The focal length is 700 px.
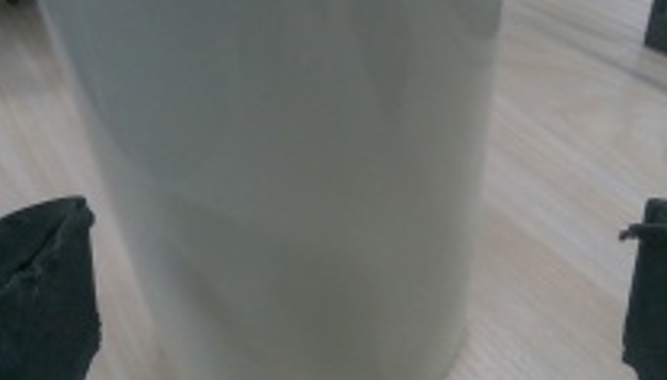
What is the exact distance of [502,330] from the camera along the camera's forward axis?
0.17 m

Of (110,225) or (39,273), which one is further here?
(110,225)

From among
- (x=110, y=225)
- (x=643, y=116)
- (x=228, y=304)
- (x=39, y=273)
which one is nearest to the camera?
(x=39, y=273)

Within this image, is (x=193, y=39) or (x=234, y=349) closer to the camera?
(x=193, y=39)

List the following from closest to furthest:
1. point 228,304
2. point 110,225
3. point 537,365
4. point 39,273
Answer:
point 39,273 → point 228,304 → point 537,365 → point 110,225

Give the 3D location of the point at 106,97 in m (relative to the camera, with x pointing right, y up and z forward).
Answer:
(-0.035, 0.014, 0.104)

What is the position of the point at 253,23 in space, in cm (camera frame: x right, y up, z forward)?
(-1.1, 2.2, 9.1)

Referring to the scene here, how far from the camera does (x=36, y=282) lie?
0.250 ft

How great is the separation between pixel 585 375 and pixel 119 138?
0.12 m

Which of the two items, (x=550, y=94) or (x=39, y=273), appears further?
(x=550, y=94)

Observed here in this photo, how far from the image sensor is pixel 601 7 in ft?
0.98

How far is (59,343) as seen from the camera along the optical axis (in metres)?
0.08

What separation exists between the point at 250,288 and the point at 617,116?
0.544ft

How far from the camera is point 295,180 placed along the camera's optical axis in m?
0.11

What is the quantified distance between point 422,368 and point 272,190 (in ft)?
0.21

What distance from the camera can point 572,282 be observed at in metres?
0.18

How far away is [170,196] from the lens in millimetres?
112

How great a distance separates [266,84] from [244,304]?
0.05m

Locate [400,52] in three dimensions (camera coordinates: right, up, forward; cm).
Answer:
(1.0, 2.0, 10.1)

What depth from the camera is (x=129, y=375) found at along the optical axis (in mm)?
168

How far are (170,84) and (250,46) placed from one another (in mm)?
13

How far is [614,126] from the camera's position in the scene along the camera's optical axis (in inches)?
9.25

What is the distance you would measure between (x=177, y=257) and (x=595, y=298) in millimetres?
111
